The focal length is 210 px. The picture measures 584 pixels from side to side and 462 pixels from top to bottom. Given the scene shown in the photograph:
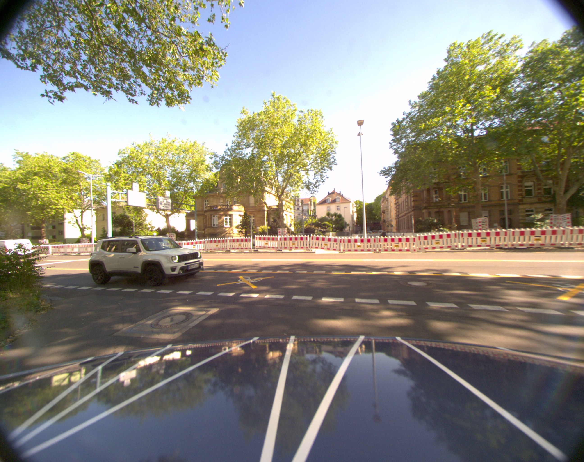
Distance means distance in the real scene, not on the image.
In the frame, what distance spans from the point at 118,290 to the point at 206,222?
35596mm

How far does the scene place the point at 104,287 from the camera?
746 centimetres

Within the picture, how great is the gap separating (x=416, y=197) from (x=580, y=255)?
945 inches

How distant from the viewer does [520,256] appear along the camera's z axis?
404 inches

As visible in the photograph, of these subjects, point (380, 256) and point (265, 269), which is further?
point (380, 256)

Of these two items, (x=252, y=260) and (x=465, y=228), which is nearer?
(x=252, y=260)

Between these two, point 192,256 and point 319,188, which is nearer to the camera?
point 192,256

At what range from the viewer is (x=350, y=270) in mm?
8359

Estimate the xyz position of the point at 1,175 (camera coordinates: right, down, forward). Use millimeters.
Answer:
(-53641, -10686, 37735)

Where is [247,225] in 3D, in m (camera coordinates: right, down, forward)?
(-8.06, -1.44, 36.09)

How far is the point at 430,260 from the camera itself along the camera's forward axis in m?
9.92

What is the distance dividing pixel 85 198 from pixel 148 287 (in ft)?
162

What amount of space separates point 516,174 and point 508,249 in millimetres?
29453

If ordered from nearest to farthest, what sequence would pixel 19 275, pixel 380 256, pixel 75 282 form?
pixel 19 275
pixel 75 282
pixel 380 256

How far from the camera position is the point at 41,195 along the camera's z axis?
1295 inches

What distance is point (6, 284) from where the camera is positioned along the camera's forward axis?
5.09 metres

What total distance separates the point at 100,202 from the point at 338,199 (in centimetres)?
6133

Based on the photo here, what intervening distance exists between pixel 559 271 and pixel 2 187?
67.0 metres

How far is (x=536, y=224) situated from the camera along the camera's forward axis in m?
26.5

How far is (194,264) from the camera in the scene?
7433mm

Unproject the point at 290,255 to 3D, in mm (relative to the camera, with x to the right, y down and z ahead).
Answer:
(-167, 1511, 13911)

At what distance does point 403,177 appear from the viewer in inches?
1001

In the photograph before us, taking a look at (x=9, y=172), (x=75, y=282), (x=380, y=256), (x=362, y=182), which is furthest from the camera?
(x=9, y=172)
